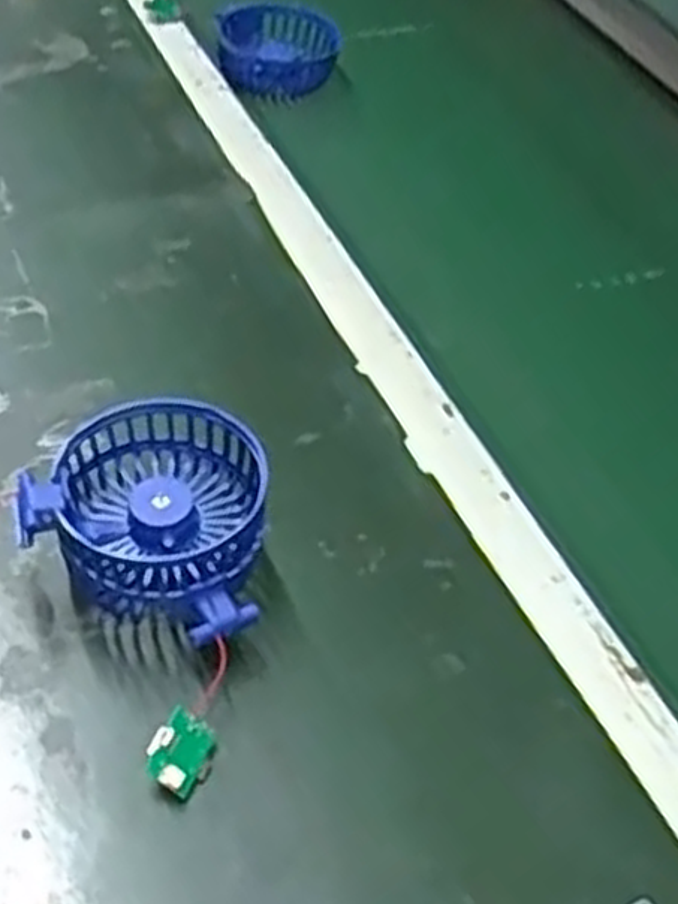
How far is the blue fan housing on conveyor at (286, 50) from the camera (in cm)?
86.2
